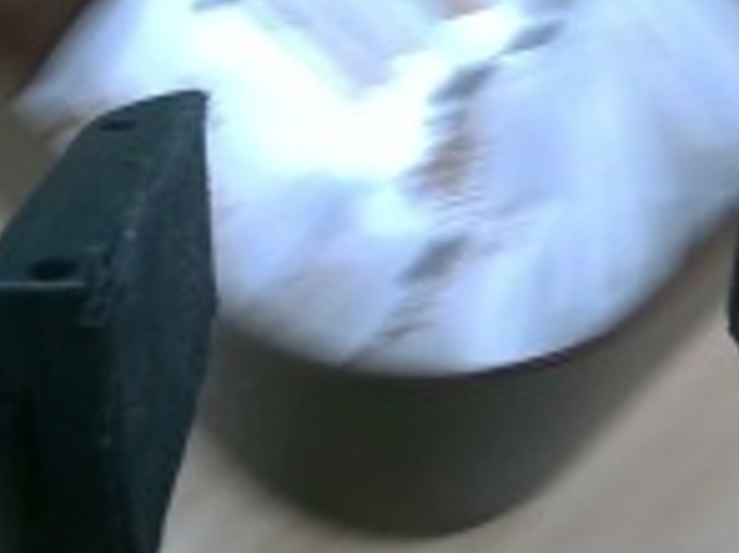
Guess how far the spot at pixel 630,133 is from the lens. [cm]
16.9
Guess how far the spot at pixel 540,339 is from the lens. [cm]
16.1
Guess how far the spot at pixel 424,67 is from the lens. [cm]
19.1
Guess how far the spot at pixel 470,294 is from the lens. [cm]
17.2
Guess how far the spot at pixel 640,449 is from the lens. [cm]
20.1
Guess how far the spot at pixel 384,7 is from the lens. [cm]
19.8
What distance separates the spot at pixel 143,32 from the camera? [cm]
20.2
